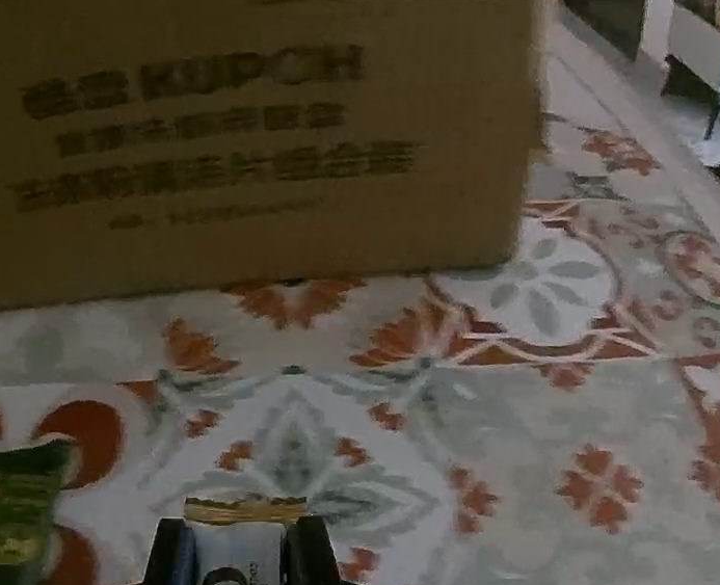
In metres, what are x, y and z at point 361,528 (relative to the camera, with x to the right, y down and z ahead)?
(0.002, 0.064, 0.166)

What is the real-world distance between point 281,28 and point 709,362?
0.187 metres

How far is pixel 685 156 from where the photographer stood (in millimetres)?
328

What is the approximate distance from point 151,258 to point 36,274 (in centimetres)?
4.5

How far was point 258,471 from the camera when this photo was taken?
0.588ft

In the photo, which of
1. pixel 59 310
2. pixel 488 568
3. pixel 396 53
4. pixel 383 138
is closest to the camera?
pixel 488 568

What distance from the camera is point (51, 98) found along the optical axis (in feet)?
0.562

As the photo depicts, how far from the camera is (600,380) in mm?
208

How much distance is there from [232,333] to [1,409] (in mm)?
86

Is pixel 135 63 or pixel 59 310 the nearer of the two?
pixel 135 63

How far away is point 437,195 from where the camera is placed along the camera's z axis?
0.720 feet

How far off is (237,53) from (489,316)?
0.125 meters

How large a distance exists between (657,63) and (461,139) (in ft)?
8.459

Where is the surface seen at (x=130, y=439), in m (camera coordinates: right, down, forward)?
(-0.071, 0.045, 0.186)

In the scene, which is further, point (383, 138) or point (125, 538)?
point (383, 138)

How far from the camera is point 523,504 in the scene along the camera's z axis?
172mm

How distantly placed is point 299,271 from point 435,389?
0.225 ft

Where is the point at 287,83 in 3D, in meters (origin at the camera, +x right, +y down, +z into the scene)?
(-0.020, -0.062, 0.183)

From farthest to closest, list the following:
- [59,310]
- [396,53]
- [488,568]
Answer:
[59,310] > [396,53] > [488,568]

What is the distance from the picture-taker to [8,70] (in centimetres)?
16.2

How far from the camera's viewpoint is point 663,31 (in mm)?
2212

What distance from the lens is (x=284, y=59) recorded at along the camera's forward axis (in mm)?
177
